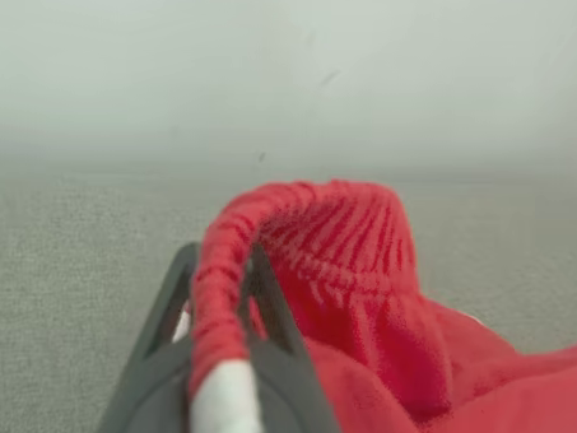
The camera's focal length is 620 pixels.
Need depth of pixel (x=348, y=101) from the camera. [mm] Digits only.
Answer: 570
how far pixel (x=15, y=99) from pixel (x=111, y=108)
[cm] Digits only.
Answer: 7.3
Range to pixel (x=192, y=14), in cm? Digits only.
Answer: 45.3
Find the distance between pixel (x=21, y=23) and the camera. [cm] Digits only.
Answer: 40.6
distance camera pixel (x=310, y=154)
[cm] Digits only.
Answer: 60.0
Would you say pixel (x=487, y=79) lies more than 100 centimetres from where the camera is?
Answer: nope
